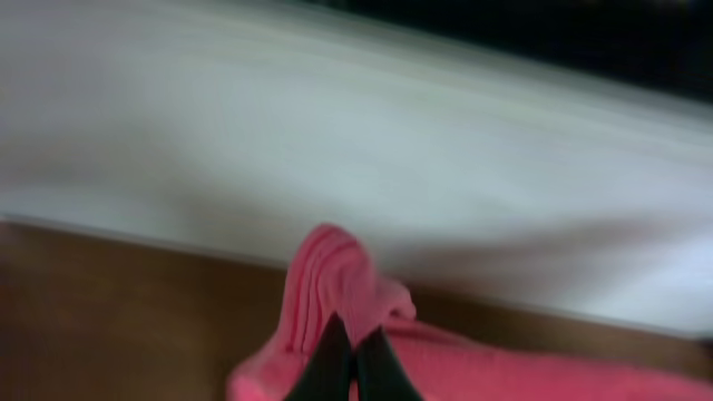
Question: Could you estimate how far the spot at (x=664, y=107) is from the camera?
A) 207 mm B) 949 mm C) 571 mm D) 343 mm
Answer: D)

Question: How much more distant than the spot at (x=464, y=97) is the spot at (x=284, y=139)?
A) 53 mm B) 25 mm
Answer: A)

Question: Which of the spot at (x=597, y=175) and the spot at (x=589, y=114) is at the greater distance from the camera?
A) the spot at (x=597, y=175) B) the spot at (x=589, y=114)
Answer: A)

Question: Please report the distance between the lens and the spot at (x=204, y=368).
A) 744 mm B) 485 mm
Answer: B)

